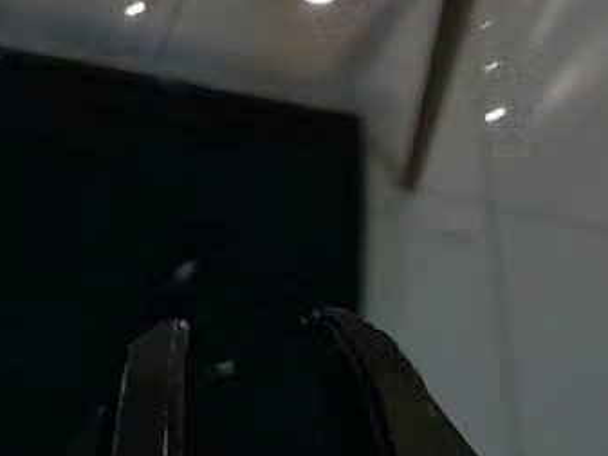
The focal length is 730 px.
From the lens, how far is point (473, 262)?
105.5 centimetres

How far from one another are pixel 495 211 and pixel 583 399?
29.3cm

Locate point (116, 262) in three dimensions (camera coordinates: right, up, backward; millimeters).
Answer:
(-240, -44, -923)

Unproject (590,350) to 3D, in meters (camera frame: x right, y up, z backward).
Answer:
(0.359, -0.157, -1.006)

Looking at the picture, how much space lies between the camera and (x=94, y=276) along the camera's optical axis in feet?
2.961

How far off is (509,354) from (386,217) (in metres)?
0.243

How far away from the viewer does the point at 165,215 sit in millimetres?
985

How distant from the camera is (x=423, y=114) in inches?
40.85

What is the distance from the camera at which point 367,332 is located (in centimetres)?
10.0

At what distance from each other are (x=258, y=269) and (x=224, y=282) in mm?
51

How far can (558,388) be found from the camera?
3.151 feet

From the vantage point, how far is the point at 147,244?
0.949 meters

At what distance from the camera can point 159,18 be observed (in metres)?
1.258

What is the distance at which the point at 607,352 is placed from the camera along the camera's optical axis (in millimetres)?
1009

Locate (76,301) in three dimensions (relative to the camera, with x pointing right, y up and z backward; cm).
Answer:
(-27.7, -9.1, -87.6)
